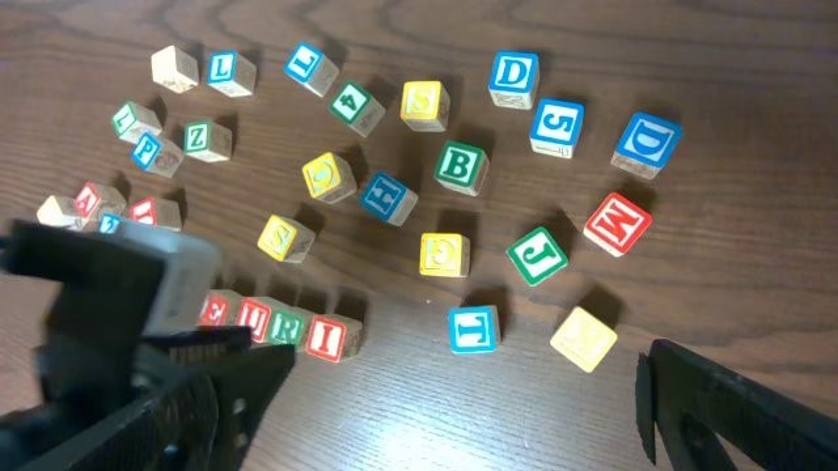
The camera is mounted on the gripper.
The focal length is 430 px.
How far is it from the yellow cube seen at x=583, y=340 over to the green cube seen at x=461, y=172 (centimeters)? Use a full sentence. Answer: The distance from the yellow cube seen at x=583, y=340 to the green cube seen at x=461, y=172 is 14.0 centimeters.
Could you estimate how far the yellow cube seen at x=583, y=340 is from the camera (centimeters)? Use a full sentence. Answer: The yellow cube seen at x=583, y=340 sits 26.7 centimeters from the camera.
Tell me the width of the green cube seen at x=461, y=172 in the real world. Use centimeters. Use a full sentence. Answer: From the image, the width of the green cube seen at x=461, y=172 is estimated at 3.6 centimeters.
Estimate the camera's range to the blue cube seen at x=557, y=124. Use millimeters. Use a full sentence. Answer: The camera sees the blue cube seen at x=557, y=124 at a depth of 290 millimeters.
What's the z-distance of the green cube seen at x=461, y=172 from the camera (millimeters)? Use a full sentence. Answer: The green cube seen at x=461, y=172 appears at a camera distance of 308 millimeters.
